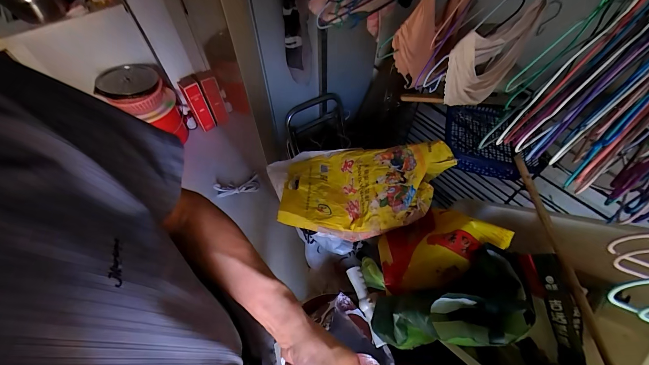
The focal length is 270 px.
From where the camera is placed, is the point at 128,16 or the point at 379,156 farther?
the point at 128,16

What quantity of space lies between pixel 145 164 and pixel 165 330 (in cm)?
16.1

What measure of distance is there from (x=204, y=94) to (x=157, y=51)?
321 mm

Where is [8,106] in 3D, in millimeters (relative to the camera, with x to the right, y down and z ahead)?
(-190, -46, 165)

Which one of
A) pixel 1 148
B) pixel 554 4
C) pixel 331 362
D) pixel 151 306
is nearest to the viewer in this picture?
pixel 1 148

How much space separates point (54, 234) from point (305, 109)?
3.644 feet

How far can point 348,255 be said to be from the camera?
0.985 m

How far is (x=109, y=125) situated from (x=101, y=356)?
191 mm

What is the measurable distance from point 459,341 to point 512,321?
145 mm

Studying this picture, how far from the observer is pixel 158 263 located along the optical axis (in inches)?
9.62

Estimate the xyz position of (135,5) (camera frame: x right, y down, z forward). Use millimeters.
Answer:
(-944, -886, 1375)

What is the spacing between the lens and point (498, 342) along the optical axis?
0.418 metres

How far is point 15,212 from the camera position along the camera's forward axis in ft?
0.515

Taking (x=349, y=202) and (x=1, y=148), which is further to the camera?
(x=349, y=202)

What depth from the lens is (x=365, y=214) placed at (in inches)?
29.97

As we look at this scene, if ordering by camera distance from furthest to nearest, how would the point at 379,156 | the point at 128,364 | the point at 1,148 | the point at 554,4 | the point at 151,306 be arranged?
the point at 379,156, the point at 554,4, the point at 151,306, the point at 128,364, the point at 1,148

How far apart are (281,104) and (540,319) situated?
1032mm

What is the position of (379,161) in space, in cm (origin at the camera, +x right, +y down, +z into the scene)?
(16.3, -6.3, 81.5)

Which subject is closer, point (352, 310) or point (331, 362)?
point (331, 362)

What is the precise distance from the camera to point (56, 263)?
16.6 centimetres

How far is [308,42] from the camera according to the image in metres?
0.838

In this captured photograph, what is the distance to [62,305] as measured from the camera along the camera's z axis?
0.162 m

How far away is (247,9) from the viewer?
81.3cm
